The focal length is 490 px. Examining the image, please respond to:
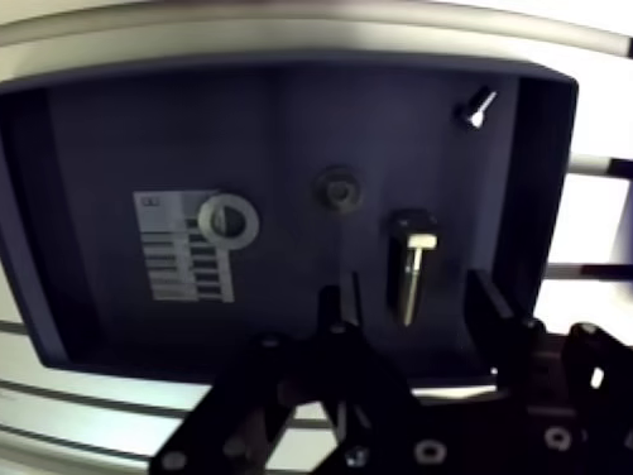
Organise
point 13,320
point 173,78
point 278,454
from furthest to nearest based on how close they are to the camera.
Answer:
point 278,454 > point 13,320 > point 173,78

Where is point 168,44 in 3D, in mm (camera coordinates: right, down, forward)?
(-53, -68, 157)

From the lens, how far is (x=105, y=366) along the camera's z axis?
195 millimetres

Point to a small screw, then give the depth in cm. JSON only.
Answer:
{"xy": [474, 106], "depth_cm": 15.2}

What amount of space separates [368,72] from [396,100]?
1.3cm

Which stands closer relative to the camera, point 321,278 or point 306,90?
point 306,90

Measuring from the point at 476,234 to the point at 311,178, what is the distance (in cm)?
6.7

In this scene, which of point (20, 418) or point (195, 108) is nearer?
point (195, 108)

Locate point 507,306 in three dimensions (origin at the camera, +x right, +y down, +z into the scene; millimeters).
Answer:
(61, 22, 145)

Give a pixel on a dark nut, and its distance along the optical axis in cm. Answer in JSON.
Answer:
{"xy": [339, 190], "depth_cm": 17.3}

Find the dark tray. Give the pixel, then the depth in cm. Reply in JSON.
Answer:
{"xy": [73, 152], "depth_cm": 17.0}

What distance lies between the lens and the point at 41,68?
0.161m

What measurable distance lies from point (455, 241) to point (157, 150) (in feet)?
0.385

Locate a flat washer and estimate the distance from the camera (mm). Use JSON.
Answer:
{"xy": [228, 221], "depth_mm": 181}

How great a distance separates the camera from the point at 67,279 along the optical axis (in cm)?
19.2

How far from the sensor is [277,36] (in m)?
0.155

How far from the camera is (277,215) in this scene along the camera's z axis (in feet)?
0.590

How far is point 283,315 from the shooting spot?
0.661ft

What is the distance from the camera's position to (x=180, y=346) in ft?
0.691

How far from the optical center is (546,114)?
0.466ft

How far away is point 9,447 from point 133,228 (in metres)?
0.247
